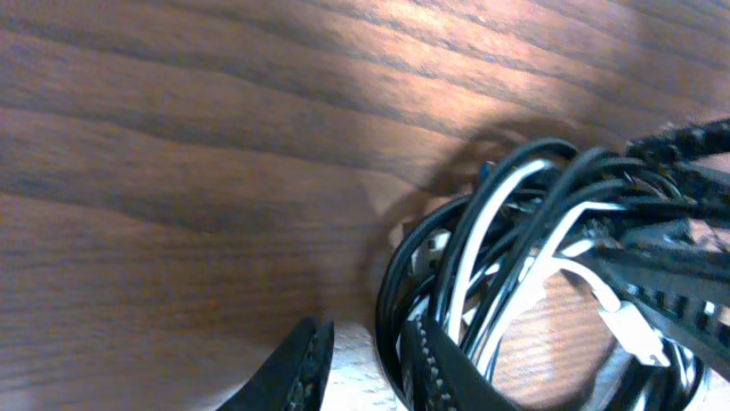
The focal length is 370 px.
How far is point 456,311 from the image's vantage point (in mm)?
96

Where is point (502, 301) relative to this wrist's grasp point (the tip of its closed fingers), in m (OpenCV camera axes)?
(0.038, -0.007, 0.006)

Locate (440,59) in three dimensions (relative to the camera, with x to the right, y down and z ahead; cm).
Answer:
(2.1, -4.2, 10.7)

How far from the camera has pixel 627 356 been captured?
15.2cm

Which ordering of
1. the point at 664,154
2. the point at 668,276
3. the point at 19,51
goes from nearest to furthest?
the point at 19,51 < the point at 668,276 < the point at 664,154

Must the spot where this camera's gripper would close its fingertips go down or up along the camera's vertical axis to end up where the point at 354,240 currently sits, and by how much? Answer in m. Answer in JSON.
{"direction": "up", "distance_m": 0.024}

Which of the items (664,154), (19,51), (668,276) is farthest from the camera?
(664,154)

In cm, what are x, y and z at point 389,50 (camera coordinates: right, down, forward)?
(0.6, -4.2, 10.1)

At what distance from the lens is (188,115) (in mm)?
83

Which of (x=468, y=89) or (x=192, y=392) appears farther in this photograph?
(x=468, y=89)

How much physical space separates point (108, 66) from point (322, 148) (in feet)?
0.159

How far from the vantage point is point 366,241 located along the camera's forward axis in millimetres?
102

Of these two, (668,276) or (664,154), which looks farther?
(664,154)

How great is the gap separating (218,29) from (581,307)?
14.9cm

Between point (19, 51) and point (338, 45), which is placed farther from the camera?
point (338, 45)

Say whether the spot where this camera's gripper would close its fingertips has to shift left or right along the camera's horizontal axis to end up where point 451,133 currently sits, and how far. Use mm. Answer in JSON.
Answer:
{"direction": "right", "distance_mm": 26}

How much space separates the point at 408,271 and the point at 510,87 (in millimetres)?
67

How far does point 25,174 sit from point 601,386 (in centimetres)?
19.4

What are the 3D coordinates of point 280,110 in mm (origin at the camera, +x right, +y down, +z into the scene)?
(-21, -23, 91)

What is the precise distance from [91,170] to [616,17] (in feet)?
0.560

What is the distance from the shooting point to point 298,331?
3.21 inches

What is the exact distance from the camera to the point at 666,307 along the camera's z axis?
10.3 cm

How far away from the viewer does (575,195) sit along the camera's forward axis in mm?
104

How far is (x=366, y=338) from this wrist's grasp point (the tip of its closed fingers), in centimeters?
1.0

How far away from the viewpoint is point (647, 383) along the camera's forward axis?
5.34 inches

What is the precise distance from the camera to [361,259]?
0.334 ft
